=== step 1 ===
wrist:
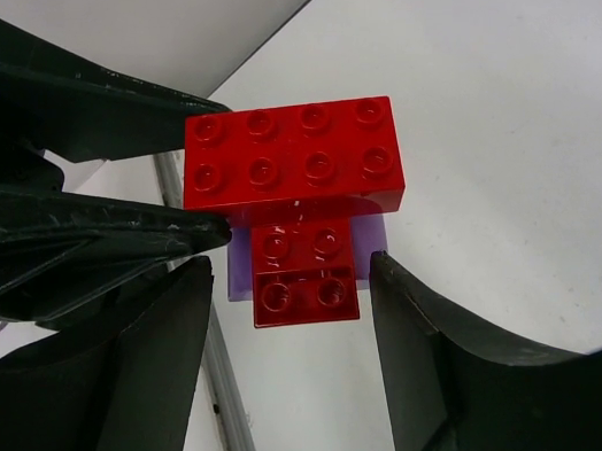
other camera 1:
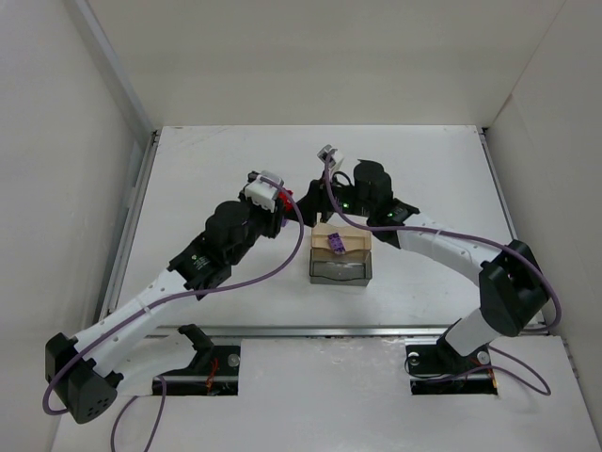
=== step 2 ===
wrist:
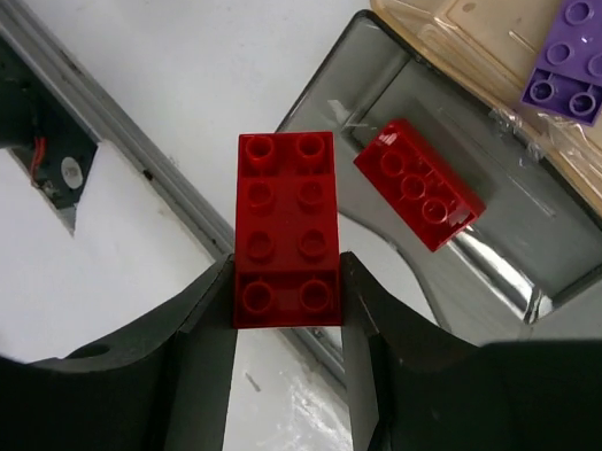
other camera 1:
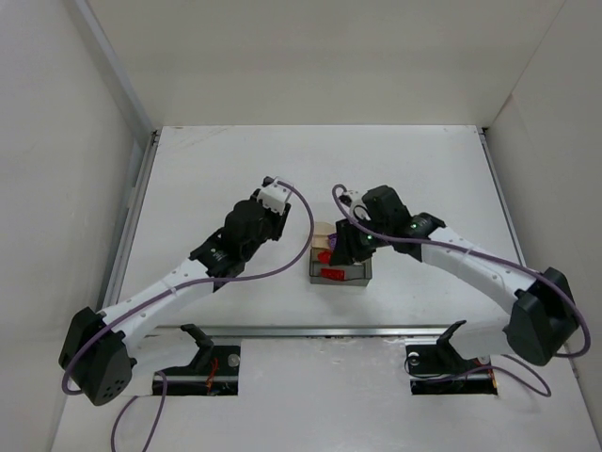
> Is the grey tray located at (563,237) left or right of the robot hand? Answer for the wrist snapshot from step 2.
Right
